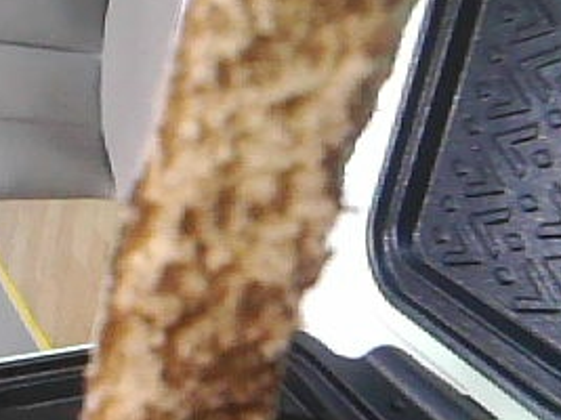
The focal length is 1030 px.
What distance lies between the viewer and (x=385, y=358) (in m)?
0.364

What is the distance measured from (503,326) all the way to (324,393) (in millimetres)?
61

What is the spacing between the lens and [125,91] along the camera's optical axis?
4.828ft

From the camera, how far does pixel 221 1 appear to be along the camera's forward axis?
0.072 metres

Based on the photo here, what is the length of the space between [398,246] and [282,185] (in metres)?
0.305

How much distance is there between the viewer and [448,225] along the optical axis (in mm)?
362

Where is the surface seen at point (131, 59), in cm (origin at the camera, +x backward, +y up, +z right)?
(-146.3, 21.5, -21.2)

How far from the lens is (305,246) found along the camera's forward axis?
0.253 feet

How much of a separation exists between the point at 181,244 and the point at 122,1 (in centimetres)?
146.8

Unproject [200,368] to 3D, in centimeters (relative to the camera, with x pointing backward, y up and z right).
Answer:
(-7.8, -1.2, -0.6)

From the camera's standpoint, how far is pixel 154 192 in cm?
7.6

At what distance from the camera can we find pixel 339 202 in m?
0.078

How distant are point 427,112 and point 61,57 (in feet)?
4.076

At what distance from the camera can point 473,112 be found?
35.5cm

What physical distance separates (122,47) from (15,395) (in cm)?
120.7

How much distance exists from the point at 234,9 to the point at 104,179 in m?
1.447

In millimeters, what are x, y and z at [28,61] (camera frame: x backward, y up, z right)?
(-1509, 221, -374)

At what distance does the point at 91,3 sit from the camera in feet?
5.036
